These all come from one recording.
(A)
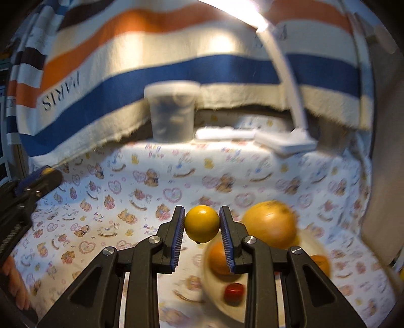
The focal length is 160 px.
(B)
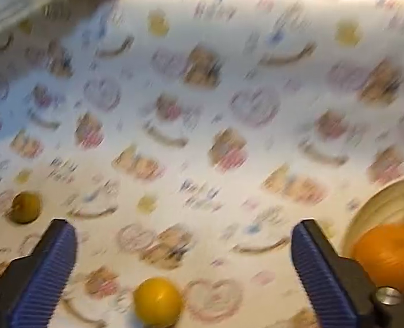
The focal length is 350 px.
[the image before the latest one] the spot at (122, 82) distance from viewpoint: 20.4 cm.
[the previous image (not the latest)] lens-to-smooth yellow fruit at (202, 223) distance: 10.6 cm.
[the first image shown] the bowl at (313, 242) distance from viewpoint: 18.7 cm.
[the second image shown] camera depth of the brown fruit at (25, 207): 24.8 cm.
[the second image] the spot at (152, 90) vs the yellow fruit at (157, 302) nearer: The yellow fruit at (157, 302).
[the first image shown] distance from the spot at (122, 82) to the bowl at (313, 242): 41.5 cm.
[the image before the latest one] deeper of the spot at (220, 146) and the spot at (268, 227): The spot at (220, 146).
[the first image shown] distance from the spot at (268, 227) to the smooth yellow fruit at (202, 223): 10.1 cm.
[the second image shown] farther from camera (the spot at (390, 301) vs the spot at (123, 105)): The spot at (123, 105).
